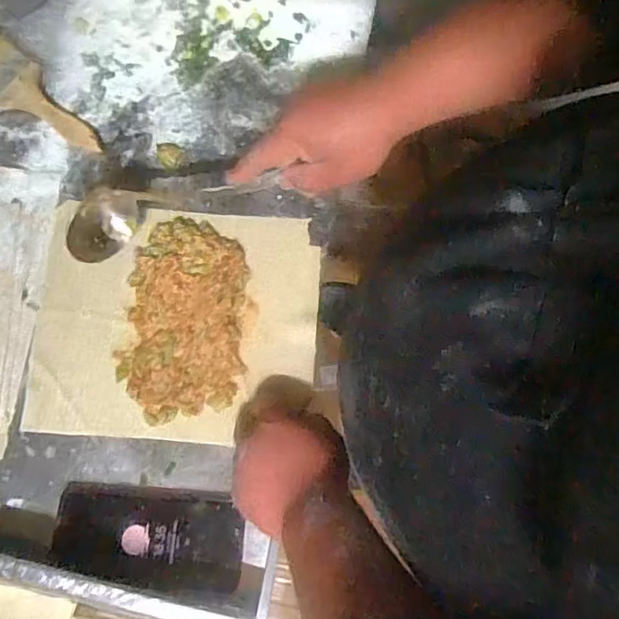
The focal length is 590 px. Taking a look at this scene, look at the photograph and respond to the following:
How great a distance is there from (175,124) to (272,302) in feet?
0.753

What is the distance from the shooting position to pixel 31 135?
617mm

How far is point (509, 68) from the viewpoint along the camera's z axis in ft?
1.313

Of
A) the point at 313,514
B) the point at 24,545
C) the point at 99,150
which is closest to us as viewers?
the point at 313,514

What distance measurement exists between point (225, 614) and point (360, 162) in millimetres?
378

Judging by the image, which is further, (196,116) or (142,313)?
(196,116)

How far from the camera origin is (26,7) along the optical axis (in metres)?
0.657

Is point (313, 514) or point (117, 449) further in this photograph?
point (117, 449)

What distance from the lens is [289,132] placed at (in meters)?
0.449

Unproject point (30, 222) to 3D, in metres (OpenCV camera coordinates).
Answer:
(-0.289, -0.090, 0.599)

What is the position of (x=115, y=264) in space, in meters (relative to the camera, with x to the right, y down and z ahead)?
(-0.195, -0.046, 0.585)

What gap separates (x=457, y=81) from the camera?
0.409 meters

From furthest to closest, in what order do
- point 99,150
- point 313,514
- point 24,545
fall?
point 99,150 → point 24,545 → point 313,514

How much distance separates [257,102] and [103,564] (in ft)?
1.568

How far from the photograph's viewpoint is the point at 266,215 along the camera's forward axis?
0.607 metres

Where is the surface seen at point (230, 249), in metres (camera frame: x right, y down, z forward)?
(-0.080, -0.061, 0.591)

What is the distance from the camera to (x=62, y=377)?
1.841 feet

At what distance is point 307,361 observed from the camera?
574 mm

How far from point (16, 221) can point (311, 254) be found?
30.7cm

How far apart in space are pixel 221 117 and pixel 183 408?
1.034 ft

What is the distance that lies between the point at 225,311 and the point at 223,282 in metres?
0.029

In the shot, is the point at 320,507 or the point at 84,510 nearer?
the point at 320,507

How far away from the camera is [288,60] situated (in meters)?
0.653
